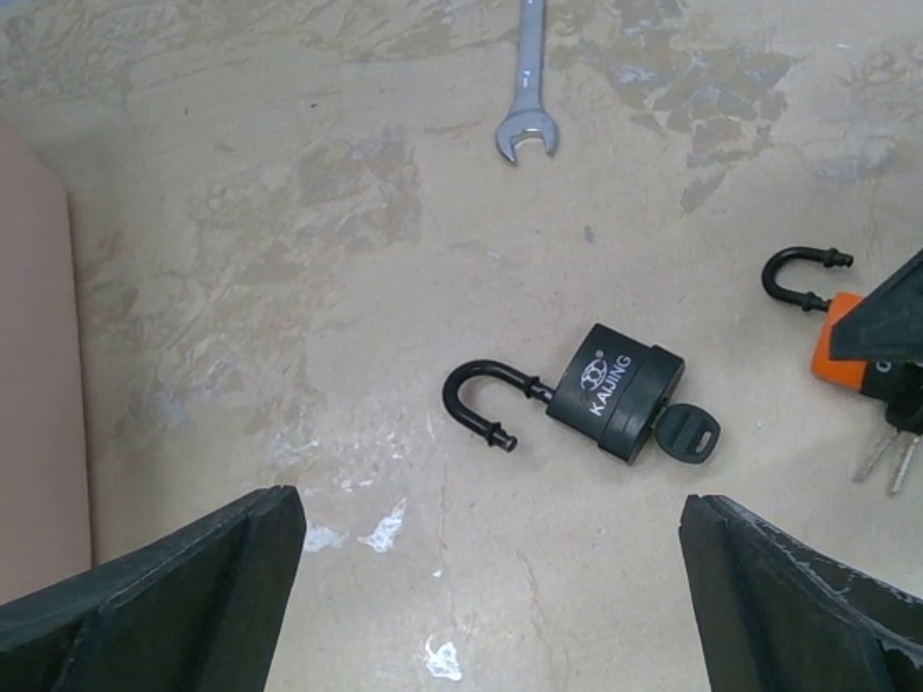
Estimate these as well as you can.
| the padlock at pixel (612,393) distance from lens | 0.336 m |
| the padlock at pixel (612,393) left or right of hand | Right |
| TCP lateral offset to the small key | Right by 0.189 m |
